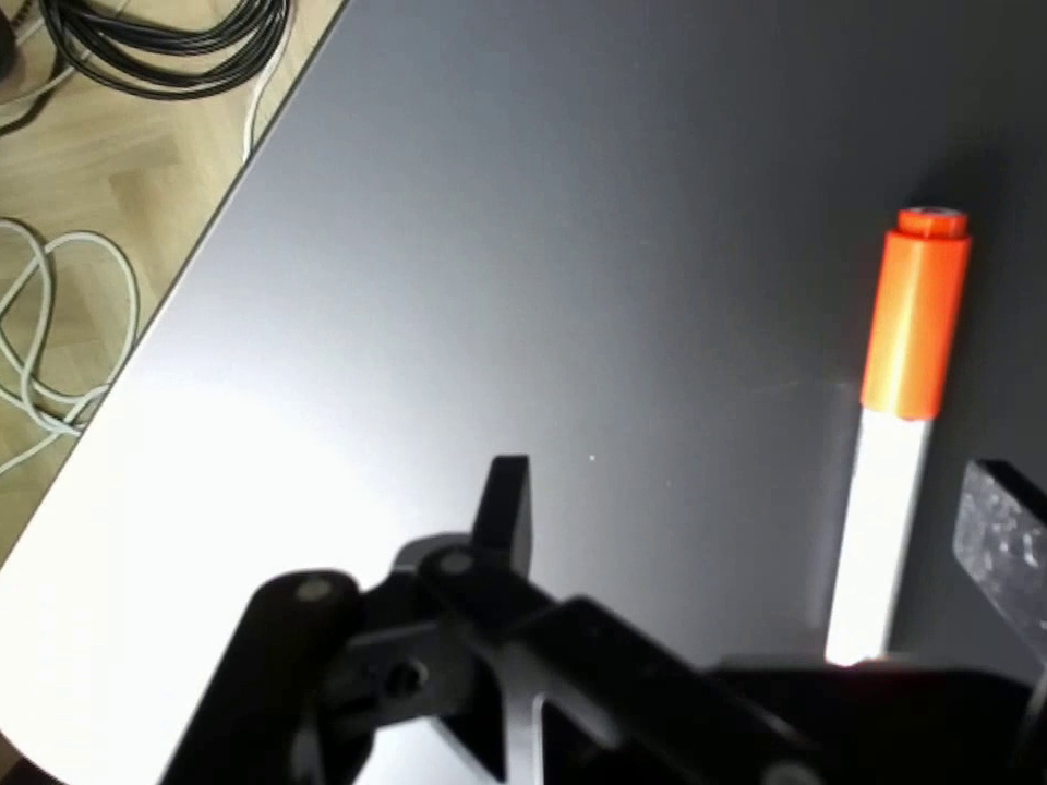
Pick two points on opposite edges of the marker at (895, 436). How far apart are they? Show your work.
Actual span ≈ 1.7 cm
Opposite edges: (857, 430), (928, 442)
Apparent span = sqrt((928 - 857)^2 + (442 - 430)^2) = 72 px
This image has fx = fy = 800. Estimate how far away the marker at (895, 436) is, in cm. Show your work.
Distance = focal length * actual span / apparent span = 800 * 1.7 / 72 = 18.9 cm
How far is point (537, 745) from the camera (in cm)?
9.8
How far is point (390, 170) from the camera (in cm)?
19.5
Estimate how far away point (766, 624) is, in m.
0.243
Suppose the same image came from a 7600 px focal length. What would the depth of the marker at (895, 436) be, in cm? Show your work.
Distance = focal length * actual span / apparent span = 7600 * 1.7 / 72 = 179.4 cm
